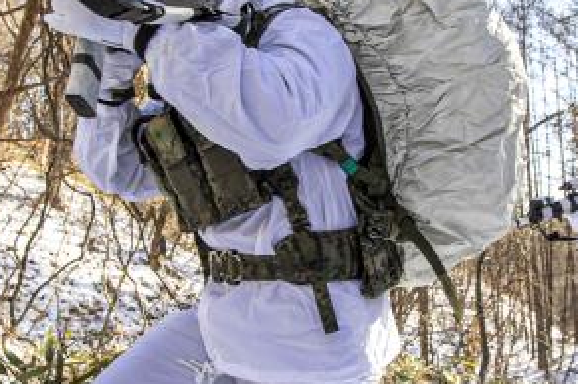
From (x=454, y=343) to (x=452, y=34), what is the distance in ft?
29.7

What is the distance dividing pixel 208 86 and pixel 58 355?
1.96 metres

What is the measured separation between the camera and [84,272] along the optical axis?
43.0 feet

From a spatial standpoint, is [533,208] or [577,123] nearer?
[533,208]

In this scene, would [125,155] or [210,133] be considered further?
[125,155]

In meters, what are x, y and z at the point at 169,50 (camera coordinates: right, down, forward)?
(-0.29, -0.35, 1.79)

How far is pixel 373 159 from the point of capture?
2096 mm

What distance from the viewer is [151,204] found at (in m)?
5.16

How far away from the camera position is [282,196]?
1975 mm

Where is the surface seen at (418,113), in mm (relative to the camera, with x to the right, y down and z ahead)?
(382, -230, 2082)

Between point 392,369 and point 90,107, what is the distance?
14.8 feet

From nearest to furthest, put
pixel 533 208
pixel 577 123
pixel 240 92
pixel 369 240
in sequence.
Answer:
pixel 240 92 < pixel 369 240 < pixel 533 208 < pixel 577 123

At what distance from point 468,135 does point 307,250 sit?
0.59 m

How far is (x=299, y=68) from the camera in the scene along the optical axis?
71.9 inches

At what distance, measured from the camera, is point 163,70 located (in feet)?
5.84

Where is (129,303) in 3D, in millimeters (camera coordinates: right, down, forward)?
(-2623, 1848, 11996)

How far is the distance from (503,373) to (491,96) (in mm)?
7457

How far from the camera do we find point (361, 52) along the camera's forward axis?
2.10 m

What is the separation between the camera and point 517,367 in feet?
42.7

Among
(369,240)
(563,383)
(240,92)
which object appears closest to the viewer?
(240,92)

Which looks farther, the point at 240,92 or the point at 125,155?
the point at 125,155

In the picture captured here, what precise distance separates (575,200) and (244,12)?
9.50 ft

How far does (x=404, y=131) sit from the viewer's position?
2080mm
